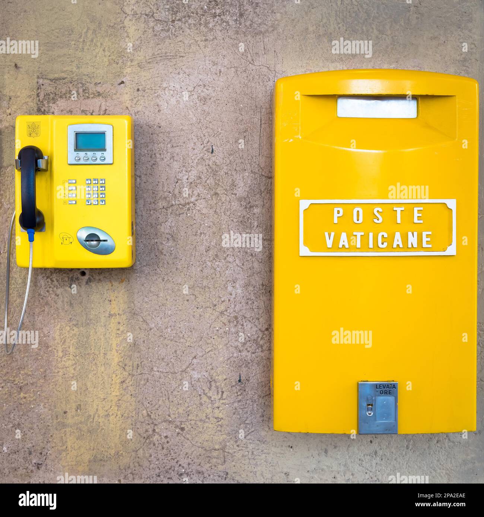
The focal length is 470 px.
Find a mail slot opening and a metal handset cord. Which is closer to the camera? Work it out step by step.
Mail slot opening: at (376, 107), depth ~ 113.0 cm
Metal handset cord: at (8, 286), depth ~ 132.0 cm
Compare the depths: 113.0 < 132.0
Closer to the camera: mail slot opening
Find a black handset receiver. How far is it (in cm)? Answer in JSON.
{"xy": [29, 189], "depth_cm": 113.8}
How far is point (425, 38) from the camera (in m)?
1.330
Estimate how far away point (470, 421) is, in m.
1.149
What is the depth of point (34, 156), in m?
1.144
